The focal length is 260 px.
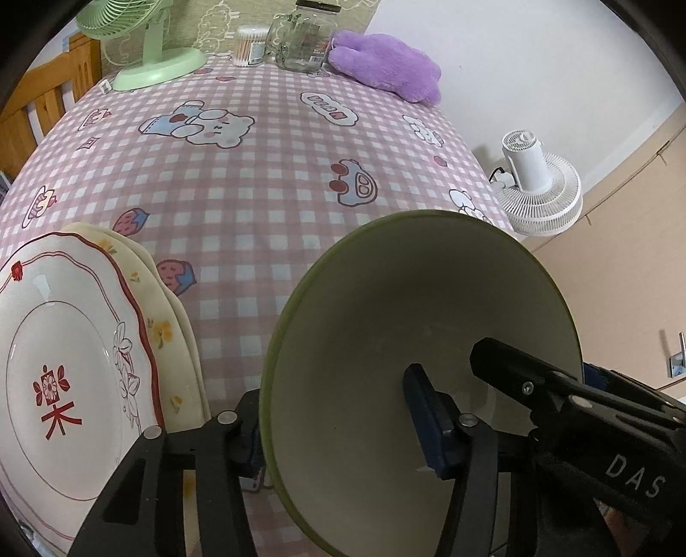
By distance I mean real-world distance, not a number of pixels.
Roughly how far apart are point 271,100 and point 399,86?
0.259 m

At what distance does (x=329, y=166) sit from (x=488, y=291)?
19.2 cm

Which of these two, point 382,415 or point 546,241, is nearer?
point 382,415

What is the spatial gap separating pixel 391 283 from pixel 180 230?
15.1cm

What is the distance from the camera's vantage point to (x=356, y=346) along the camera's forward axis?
0.352ft

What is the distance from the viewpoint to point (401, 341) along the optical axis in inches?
4.63

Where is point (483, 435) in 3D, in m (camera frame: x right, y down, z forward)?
(0.043, 0.042, 0.065)

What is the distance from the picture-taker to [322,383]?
95mm

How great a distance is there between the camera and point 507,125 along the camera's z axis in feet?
1.717

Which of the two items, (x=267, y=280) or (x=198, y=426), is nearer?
(x=198, y=426)

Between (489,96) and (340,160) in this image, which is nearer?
(340,160)

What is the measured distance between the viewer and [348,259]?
79mm

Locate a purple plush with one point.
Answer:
(386, 69)

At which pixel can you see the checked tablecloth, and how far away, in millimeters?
(266, 180), 198 millimeters

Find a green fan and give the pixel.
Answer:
(150,43)

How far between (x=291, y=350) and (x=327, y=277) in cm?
2.3

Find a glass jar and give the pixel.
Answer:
(308, 39)

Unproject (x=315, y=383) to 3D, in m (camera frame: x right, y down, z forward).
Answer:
(-0.011, 0.030, 0.090)

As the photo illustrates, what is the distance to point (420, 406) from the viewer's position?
90 mm

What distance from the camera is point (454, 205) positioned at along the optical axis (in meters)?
0.278

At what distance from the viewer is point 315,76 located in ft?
1.048
